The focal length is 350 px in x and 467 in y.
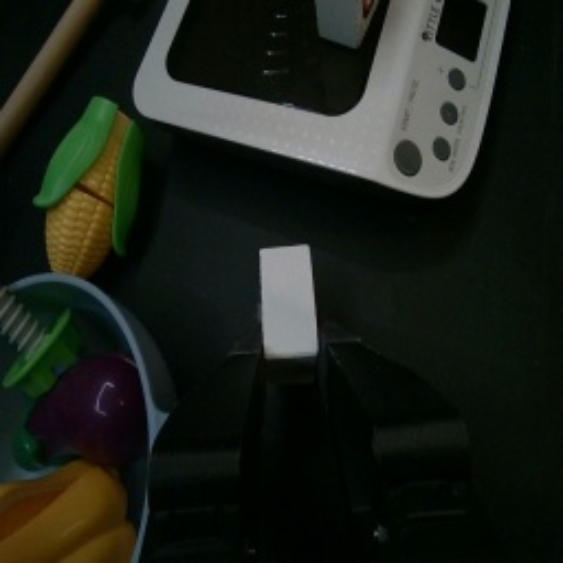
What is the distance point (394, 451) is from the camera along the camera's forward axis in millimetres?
72

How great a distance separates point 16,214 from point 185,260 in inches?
5.25

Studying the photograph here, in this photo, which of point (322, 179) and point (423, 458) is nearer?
point (423, 458)

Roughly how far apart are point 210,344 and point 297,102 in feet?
0.321

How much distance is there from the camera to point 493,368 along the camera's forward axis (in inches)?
5.62

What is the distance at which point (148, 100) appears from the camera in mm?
182

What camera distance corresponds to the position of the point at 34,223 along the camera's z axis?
0.223m

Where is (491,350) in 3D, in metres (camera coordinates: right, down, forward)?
(0.088, 0.021, 0.144)

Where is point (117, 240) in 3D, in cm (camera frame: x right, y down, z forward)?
(-8.9, -1.8, 18.5)

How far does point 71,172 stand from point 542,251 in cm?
22.4

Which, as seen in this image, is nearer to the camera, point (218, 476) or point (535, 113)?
point (218, 476)

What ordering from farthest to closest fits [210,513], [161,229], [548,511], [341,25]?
[161,229] > [341,25] > [548,511] > [210,513]

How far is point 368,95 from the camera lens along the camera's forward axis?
153 millimetres

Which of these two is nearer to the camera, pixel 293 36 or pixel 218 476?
pixel 218 476

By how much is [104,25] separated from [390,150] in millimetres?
233

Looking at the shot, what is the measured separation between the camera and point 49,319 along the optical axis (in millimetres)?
151

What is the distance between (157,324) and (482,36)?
0.190 meters

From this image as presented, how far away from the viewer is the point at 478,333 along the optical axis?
0.147m

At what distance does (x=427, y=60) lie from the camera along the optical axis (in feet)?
0.501

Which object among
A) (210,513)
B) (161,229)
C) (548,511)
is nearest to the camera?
(210,513)

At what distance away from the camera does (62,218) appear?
17.4cm

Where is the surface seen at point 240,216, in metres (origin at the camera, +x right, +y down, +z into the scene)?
(-0.022, -0.028, 0.188)

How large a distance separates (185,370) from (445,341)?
0.403ft
